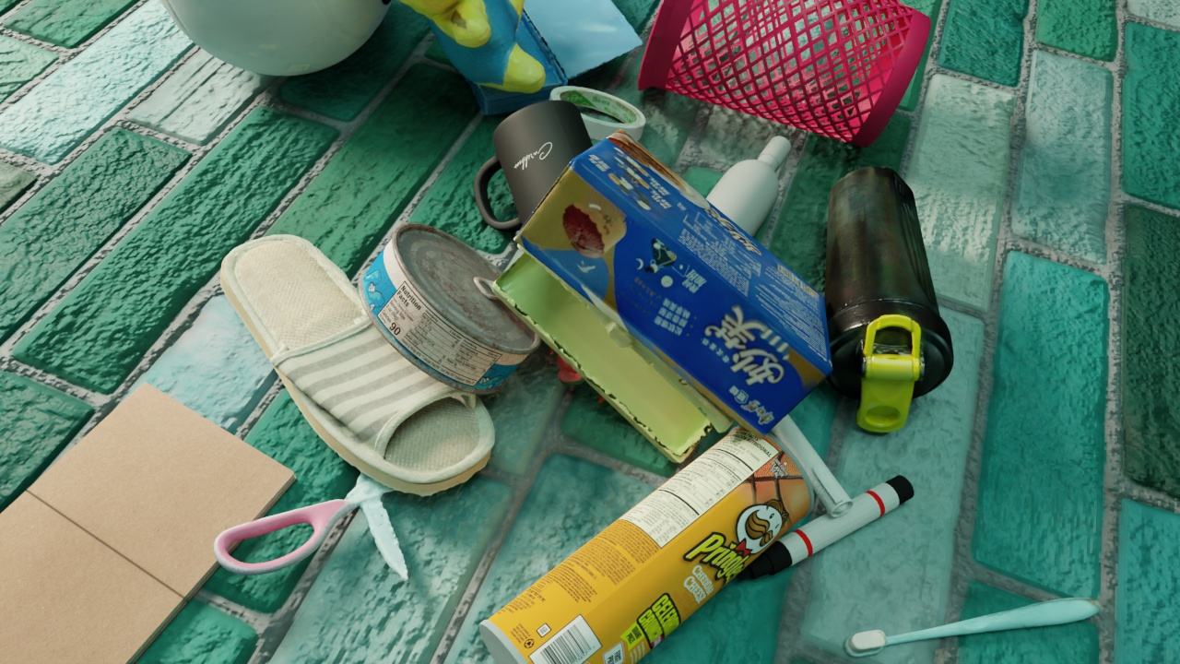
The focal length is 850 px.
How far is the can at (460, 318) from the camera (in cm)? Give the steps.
Opposite edges: (381, 252), (515, 369)
True span parallel to the image plane ≈ 12.8 cm
Apparent span = √((515 − 381)² + (369 − 252)²) = 178 px
Distance = focal length × true span ÷ apparent span = 850 × 12.8 ÷ 178 = 61.1 cm
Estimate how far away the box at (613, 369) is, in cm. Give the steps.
Opposite edges: (506, 269), (701, 439)
True span parallel to the image plane ≈ 18.3 cm
Apparent span = √((701 − 506)² + (439 − 269)²) = 259 px
Distance = focal length × true span ÷ apparent span = 850 × 18.3 ÷ 259 = 60.1 cm
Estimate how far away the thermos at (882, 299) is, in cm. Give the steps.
Opposite edges: (878, 167), (895, 430)
True span parallel to the image plane ≈ 20.8 cm
Apparent span = √((895 − 878)² + (430 − 167)²) = 264 px
Distance = focal length × true span ÷ apparent span = 850 × 20.8 ÷ 264 = 67.0 cm
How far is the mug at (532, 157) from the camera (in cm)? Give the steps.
Opposite edges: (576, 106), (482, 217)
True span parallel to the image plane ≈ 12.3 cm
Apparent span = √((576 − 482)² + (217 − 106)²) = 145 px
Distance = focal length × true span ÷ apparent span = 850 × 12.3 ÷ 145 = 72.1 cm
